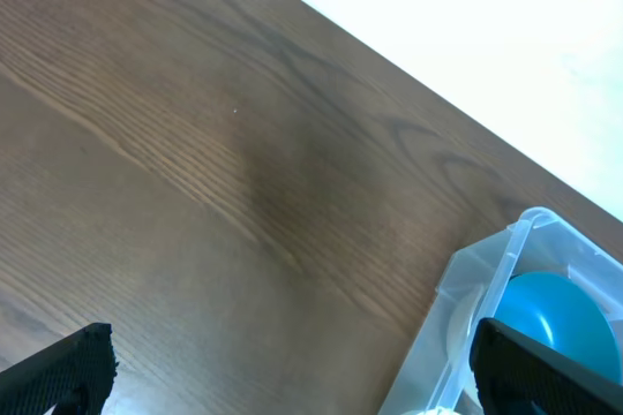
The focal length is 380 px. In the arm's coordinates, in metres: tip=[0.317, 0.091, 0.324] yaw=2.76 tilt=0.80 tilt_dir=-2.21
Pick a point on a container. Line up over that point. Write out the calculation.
Container: at (540, 246)
Where the gripper would land: (205, 329)
Error right in the picture ≈ 0.350 m
Error up in the picture ≈ 0.090 m
Picture right, in the arm's axes = (cos(yaw), sin(yaw)) = (cos(2.76), sin(2.76)) = (-0.928, 0.372)
Picture up, in the arm's axes = (-sin(yaw), cos(yaw)) = (-0.372, -0.928)
Move = error right * picture right + error up * picture up = 0.350 * (-0.928, 0.372) + 0.090 * (-0.372, -0.928) = (-0.358, 0.047) m
Goal = tip + move = (0.317, 0.091) + (-0.358, 0.047) = (-0.041, 0.138) m
Length of the move = sqrt((-0.358)^2 + 0.047^2) = 0.361 m
Already lined up (within 0.02 m)? 0.361 >= 0.02, so no
